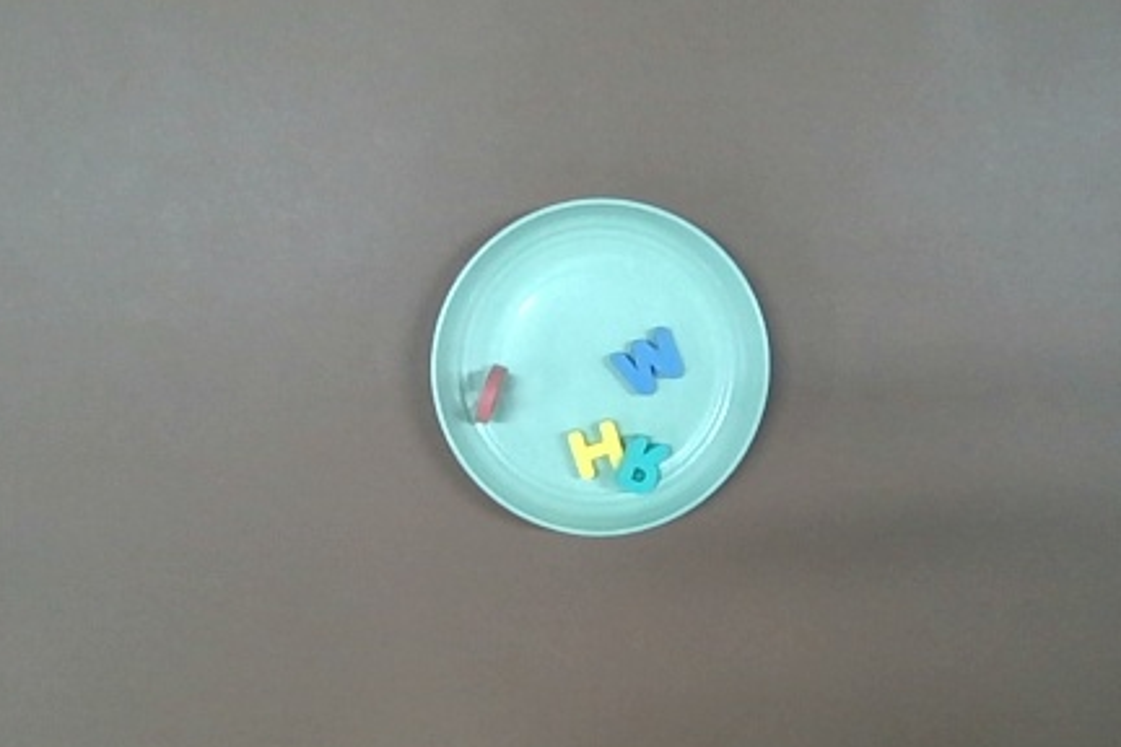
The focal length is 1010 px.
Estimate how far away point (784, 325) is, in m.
0.617
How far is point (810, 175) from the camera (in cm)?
60.2
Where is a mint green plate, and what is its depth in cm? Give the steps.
Pixel: (574, 281)
Opposite edges: (432, 368), (769, 368)
Span in pixels = 769 - 432 = 337 px
Physical span: about 20.0 cm
Depth = focal length * physical span / span in pixels = 1010 * 20.0 / 337 = 59.9 cm
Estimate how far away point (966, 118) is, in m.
0.598
